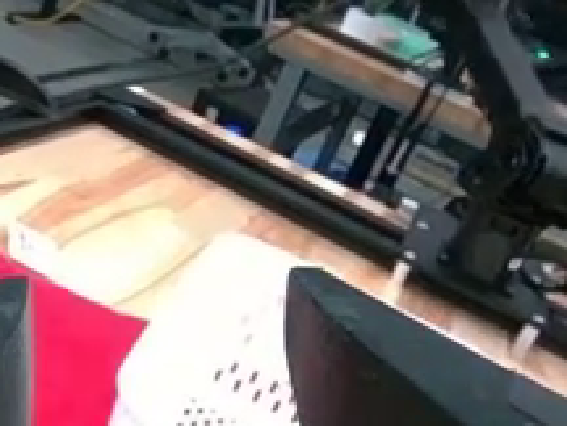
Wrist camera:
<question>i need the depth for the spot at pixel x=387, y=80
No need to be exact. Reply in plain English.</question>
<answer>I'd estimate 2180 mm.</answer>
<question>I want the one farther from the camera, the spot at pixel x=269, y=211 or the spot at pixel x=9, y=379. Reply in plain English.</question>
<answer>The spot at pixel x=269, y=211 sits farther back.</answer>
<question>Which is the more faraway one, the spot at pixel x=397, y=32 or the spot at pixel x=166, y=337? Reply in plain English.</question>
<answer>Probably the spot at pixel x=397, y=32.</answer>
<question>If I'm looking through this camera, how far away is the spot at pixel x=552, y=266? No need to be exact. Reply in plain English.</question>
<answer>It's 855 mm away.</answer>
<question>Judge whether the spot at pixel x=376, y=85 lies more than 920 mm away from the camera. Write 1 for yes and 0 for no.</question>
<answer>1</answer>
<question>What's the 3D distance the spot at pixel x=552, y=266 to the spot at pixel x=269, y=211? No need to be exact. Reply in plain English.</question>
<answer>They're about 262 mm apart.</answer>
